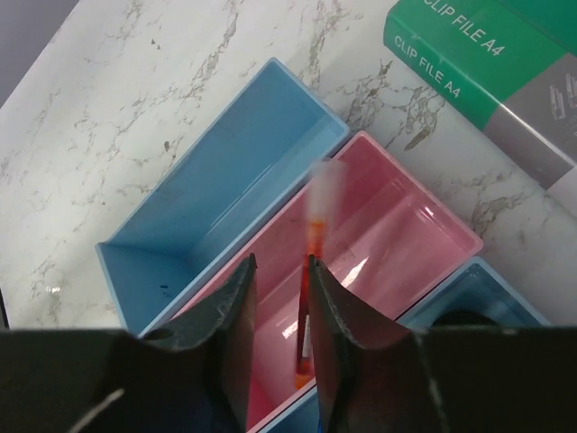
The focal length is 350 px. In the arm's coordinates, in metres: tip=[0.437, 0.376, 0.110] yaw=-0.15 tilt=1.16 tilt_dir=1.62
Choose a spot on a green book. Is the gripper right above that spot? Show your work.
Green book: at (498, 58)
Going straight down, the gripper lands at: (342, 280)
Gap right in the picture ≈ 0.097 m
Gap up in the picture ≈ 0.099 m
Picture right, in the arm's axes = (cos(yaw), sin(yaw)) = (cos(-0.15), sin(-0.15)) = (0.989, -0.149)
Picture up, in the arm's axes = (-sin(yaw), cos(yaw)) = (0.149, 0.989)
Move = gap right · picture right + gap up · picture up = 0.097 · (0.989, -0.149) + 0.099 · (0.149, 0.989) = (0.111, 0.083) m
New position = tip + move = (0.437, 0.376) + (0.111, 0.083) = (0.548, 0.459) m
Length of the move = √(0.111² + 0.083²) = 0.139 m
Lined up (within 0.02 m)? 0.139 ≥ 0.02, so no
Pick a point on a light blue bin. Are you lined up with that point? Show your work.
Light blue bin: at (253, 158)
Going straight down, the gripper lands at: (342, 280)
Gap right in the picture ≈ -0.055 m
Gap up in the picture ≈ 0.087 m
Picture right, in the arm's axes = (cos(yaw), sin(yaw)) = (cos(-0.15), sin(-0.15)) = (0.989, -0.149)
Picture up, in the arm's axes = (-sin(yaw), cos(yaw)) = (0.149, 0.989)
Move = gap right · picture right + gap up · picture up = -0.055 · (0.989, -0.149) + 0.087 · (0.149, 0.989) = (-0.041, 0.094) m
New position = tip + move = (0.437, 0.376) + (-0.041, 0.094) = (0.396, 0.470) m
Length of the move = √((-0.041)² + 0.094²) = 0.103 m
Lined up (within 0.02 m)? 0.103 ≥ 0.02, so no
